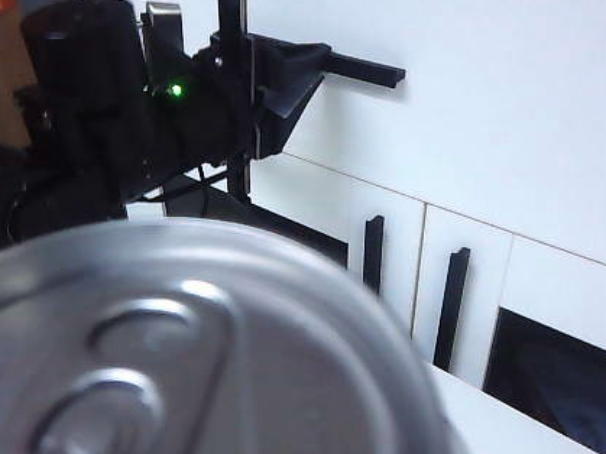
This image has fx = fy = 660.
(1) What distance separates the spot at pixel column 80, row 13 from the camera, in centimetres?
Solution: 33.3
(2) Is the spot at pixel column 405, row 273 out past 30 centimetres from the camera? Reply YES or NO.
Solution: YES
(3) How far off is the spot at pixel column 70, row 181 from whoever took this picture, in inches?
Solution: 13.5
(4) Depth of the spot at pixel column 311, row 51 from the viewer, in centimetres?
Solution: 49.2
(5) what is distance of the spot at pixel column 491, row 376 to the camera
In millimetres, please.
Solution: 568
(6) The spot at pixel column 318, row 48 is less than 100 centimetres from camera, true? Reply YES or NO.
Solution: YES
